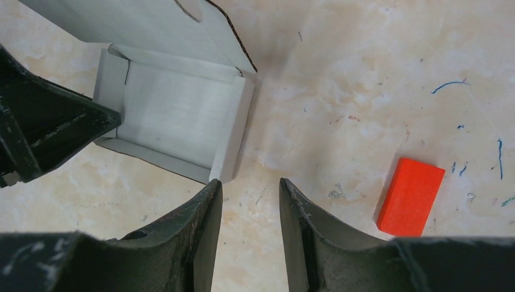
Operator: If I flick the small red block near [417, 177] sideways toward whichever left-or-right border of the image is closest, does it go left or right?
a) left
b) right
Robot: b
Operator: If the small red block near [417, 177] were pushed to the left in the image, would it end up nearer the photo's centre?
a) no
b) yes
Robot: b
